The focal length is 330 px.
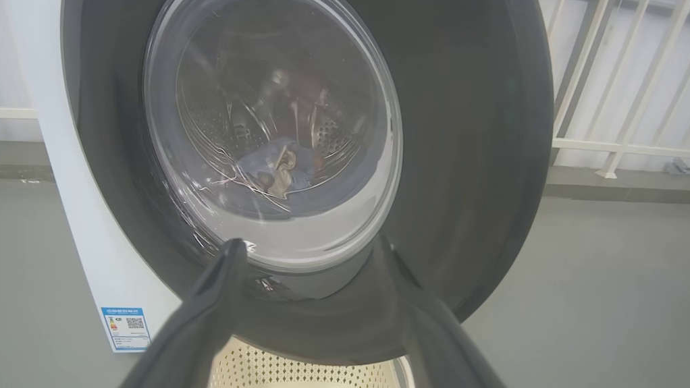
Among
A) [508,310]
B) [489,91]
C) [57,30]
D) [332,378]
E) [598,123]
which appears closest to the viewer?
[489,91]

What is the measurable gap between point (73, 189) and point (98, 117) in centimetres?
13.6

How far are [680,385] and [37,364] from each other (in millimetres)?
1285

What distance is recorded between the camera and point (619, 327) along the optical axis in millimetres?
823

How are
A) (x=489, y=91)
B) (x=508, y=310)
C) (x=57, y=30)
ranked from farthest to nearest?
(x=508, y=310) > (x=57, y=30) > (x=489, y=91)

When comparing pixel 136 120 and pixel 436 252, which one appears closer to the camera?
pixel 436 252

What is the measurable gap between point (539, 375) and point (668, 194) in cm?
156.8

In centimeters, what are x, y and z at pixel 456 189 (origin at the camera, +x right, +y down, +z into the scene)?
(8.3, -0.2, 25.3)

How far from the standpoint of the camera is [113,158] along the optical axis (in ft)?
1.262

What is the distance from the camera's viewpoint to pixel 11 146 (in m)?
1.227

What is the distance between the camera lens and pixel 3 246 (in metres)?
0.813

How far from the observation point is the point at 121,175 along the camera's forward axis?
39.6 cm

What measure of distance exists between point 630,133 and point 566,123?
0.270m

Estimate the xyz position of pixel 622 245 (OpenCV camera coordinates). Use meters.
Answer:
(0.995, 0.186, 1.216)

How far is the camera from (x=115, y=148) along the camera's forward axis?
383 millimetres

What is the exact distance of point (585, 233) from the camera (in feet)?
4.138

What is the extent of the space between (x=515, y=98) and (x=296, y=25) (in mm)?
292

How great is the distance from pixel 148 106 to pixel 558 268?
1149 millimetres

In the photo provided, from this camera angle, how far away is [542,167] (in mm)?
217

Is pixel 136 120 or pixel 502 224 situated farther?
pixel 136 120

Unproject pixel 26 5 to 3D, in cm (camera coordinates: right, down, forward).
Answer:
(-34.3, -20.7, 32.6)

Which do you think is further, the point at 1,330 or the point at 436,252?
the point at 1,330

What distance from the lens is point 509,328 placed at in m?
0.776
